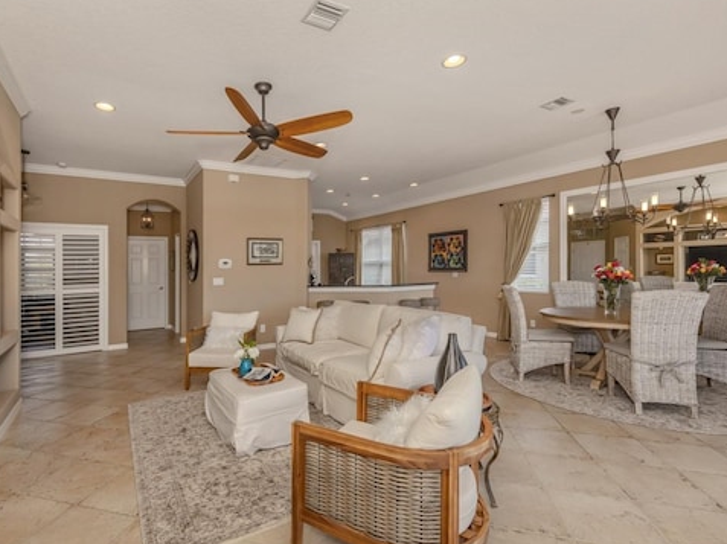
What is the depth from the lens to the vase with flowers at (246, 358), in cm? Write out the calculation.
Edges: (249, 339), (243, 378)
Real size across the line of sight ≈ 30.2 cm
Apparent size = √((249 - 243)² + (378 - 339)²) = 39 px
Focal length ≈ 400 px
Depth = focal length × real size / apparent size = 400 × 30.2 / 39 = 309.7 cm
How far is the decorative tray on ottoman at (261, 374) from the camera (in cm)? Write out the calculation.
Edges: (237, 378), (283, 371)
Real size across the line of sight ≈ 34.0 cm
Apparent size = √((283 - 237)² + (378 - 371)²) = 47 px
Depth = focal length × real size / apparent size = 400 × 34.0 / 47 = 289.4 cm
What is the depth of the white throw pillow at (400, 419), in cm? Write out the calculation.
Edges: (418, 393), (386, 443)
Real size across the line of sight ≈ 25.1 cm
Apparent size = √((418 - 386)² + (443 - 393)²) = 59 px
Depth = focal length × real size / apparent size = 400 × 25.1 / 59 = 170.2 cm
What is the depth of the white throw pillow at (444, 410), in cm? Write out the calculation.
Edges: (475, 365), (411, 448)
Real size across the line of sight ≈ 36.5 cm
Apparent size = √((475 - 411)² + (448 - 365)²) = 105 px
Depth = focal length × real size / apparent size = 400 × 36.5 / 105 = 139.0 cm
